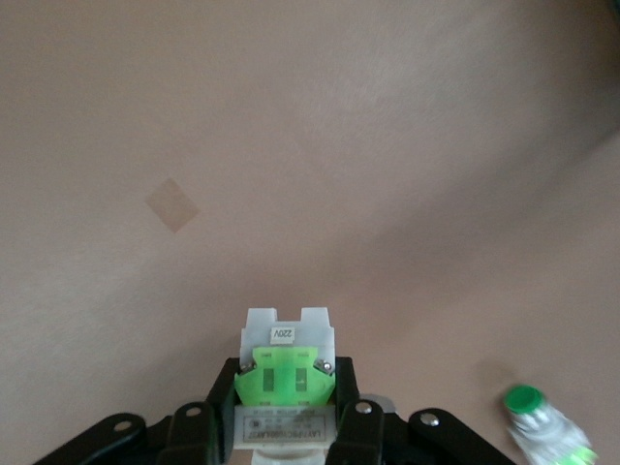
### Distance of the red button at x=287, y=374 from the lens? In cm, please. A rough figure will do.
14

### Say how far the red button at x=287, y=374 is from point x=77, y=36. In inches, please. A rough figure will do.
10

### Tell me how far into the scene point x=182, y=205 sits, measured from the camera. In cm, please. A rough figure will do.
25

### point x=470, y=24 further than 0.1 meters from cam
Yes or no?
Yes

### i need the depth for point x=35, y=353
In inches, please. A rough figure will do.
10

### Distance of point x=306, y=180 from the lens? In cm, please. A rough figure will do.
25

